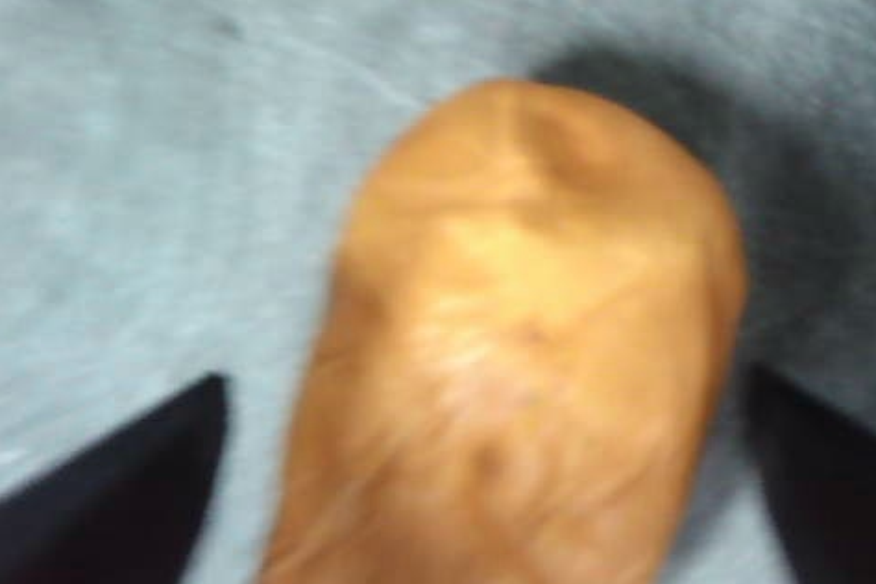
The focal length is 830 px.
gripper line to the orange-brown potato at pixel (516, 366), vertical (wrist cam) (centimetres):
up by 2.4
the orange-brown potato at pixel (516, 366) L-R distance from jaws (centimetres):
right by 0.2
